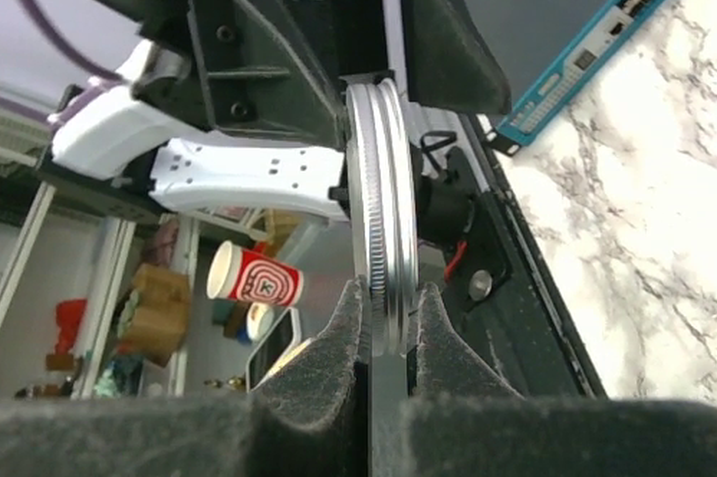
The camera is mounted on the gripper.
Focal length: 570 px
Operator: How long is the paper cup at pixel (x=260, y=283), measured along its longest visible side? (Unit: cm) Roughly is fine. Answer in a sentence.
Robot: The overall length of the paper cup at pixel (x=260, y=283) works out to 14cm.
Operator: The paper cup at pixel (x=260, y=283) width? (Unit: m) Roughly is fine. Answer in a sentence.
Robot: The width across the paper cup at pixel (x=260, y=283) works out to 0.07m.
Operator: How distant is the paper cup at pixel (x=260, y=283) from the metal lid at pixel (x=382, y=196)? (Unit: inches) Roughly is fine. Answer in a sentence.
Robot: The segment joining the metal lid at pixel (x=382, y=196) and the paper cup at pixel (x=260, y=283) has a length of 30in.
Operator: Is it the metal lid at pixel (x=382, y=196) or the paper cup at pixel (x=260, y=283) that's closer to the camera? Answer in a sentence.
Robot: The metal lid at pixel (x=382, y=196) and the paper cup at pixel (x=260, y=283) differ in depth, and the closer of them is the metal lid.
